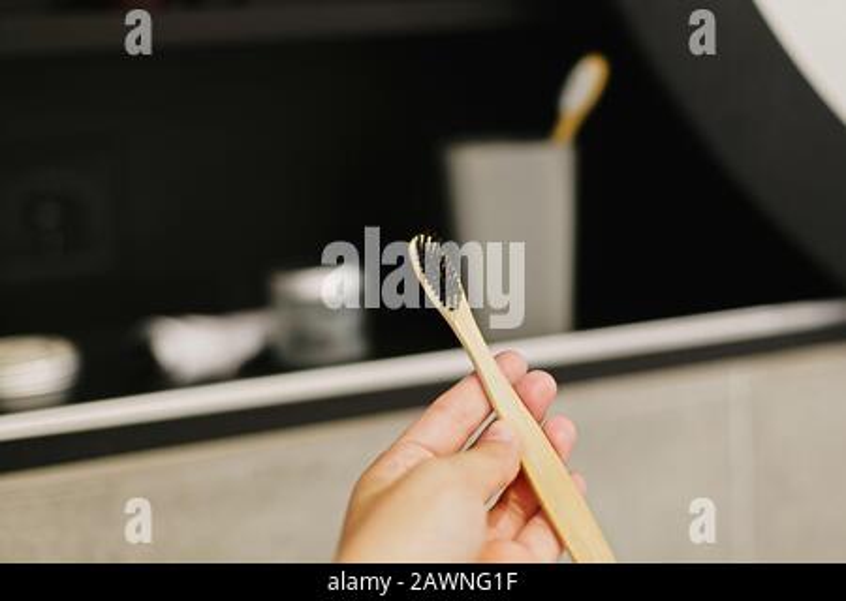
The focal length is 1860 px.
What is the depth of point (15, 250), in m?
1.017
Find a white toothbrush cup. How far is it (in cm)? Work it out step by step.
Pixel: (521, 216)
Edge pixels: (501, 141), (548, 333)
Size in pixels = sqrt((548 - 501)**2 + (333 - 141)**2) = 198 px
True size ~ 10.7 cm
Depth = focal length * true size / size in pixels = 1860 * 10.7 / 198 = 100.5 cm
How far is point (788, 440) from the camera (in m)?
0.988
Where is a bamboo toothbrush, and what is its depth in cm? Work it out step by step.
Pixel: (510, 408)
Edge pixels: (416, 239), (596, 558)
Size in pixels = sqrt((596 - 416)**2 + (558 - 239)**2) = 366 px
True size ~ 14.0 cm
Depth = focal length * true size / size in pixels = 1860 * 14.0 / 366 = 71.1 cm
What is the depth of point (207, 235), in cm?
107.7
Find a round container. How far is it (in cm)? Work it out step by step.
Pixel: (318, 316)
Edge pixels: (313, 267), (324, 363)
Size in pixels = sqrt((324 - 313)**2 + (363 - 267)**2) = 97 px
True size ~ 5.0 cm
Depth = focal length * true size / size in pixels = 1860 * 5.0 / 97 = 95.9 cm
